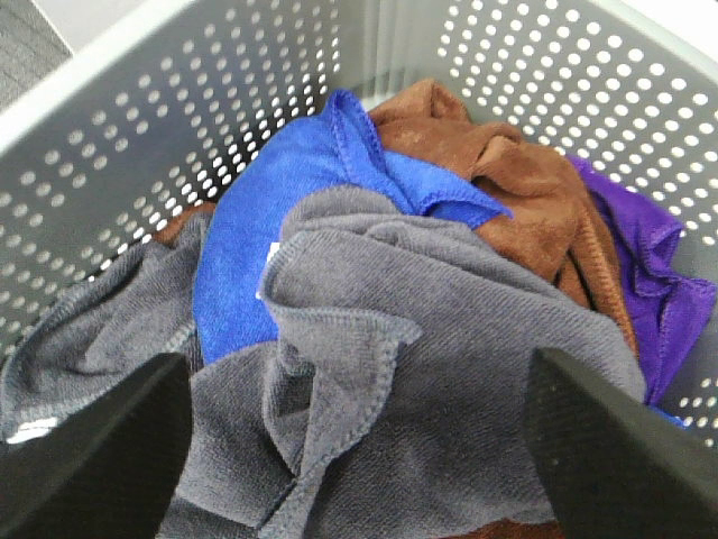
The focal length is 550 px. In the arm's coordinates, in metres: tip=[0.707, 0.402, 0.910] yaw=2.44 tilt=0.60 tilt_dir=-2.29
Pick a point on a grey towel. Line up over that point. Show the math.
Grey towel: pixel (449, 370)
Going straight down, the gripper lands at: (351, 388)
Gap right in the picture ≈ 0.035 m
Gap up in the picture ≈ 0.006 m
Picture right, in the arm's axes = (cos(yaw), sin(yaw)) = (cos(2.44), sin(2.44)) = (-0.764, 0.645)
Picture up, in the arm's axes = (-sin(yaw), cos(yaw)) = (-0.645, -0.764)
Move = gap right × picture right + gap up × picture up = 0.035 × (-0.764, 0.645) + 0.006 × (-0.645, -0.764) = (-0.031, 0.018) m
New position = tip + move = (0.707, 0.402) + (-0.031, 0.018) = (0.676, 0.420) m
Length of the move = √((-0.031)² + 0.018²) = 0.036 m
Lined up already (within 0.02 m)? 0.036 ≥ 0.02, so no
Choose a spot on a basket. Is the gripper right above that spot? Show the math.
Basket: pixel (135, 100)
Going straight down, the gripper lands at: (351, 388)
Gap right in the picture ≈ -0.078 m
Gap up in the picture ≈ 0.099 m
Picture right, in the arm's axes = (cos(yaw), sin(yaw)) = (cos(2.44), sin(2.44)) = (-0.764, 0.645)
Picture up, in the arm's axes = (-sin(yaw), cos(yaw)) = (-0.645, -0.764)
Move = gap right × picture right + gap up × picture up = -0.078 × (-0.764, 0.645) + 0.099 × (-0.645, -0.764) = (-0.004, -0.126) m
New position = tip + move = (0.707, 0.402) + (-0.004, -0.126) = (0.703, 0.276) m
Length of the move = √((-0.004)² + (-0.126)²) = 0.126 m
Lined up (within 0.02 m)? 0.126 ≥ 0.02, so no
